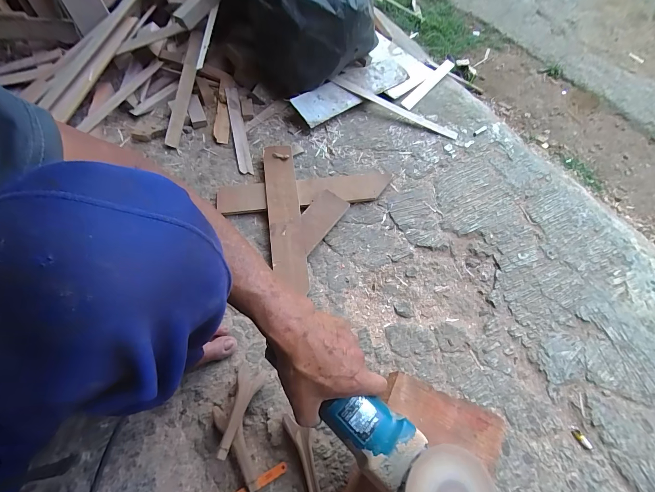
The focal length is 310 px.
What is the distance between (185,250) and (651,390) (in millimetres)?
709

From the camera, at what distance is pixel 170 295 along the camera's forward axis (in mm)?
158

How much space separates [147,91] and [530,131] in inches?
41.30

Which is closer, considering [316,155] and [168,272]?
[168,272]

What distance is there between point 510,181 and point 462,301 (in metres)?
0.311

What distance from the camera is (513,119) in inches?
38.04

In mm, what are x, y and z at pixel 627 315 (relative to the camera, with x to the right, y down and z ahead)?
(525, 121, 549)

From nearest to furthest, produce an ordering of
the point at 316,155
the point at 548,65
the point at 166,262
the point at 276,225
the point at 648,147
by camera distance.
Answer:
the point at 166,262, the point at 276,225, the point at 316,155, the point at 648,147, the point at 548,65

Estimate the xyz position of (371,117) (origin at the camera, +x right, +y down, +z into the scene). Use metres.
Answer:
(0.108, -0.315, 0.772)

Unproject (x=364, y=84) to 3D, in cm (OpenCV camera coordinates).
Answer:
(9.2, -40.3, 78.6)

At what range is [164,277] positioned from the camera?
0.154 metres

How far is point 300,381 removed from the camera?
0.310 meters

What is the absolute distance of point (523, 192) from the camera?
26.78 inches

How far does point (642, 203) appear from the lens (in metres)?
0.821

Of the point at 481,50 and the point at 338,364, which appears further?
the point at 481,50

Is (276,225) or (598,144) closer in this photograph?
(276,225)

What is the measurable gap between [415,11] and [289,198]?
1075 millimetres

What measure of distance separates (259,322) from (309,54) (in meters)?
0.650

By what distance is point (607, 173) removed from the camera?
86.5 centimetres

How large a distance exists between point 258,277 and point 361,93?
24.87 inches

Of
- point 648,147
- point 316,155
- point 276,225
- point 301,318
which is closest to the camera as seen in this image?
point 301,318

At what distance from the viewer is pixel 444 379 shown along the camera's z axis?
1.637 ft

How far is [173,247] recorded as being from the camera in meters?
0.159
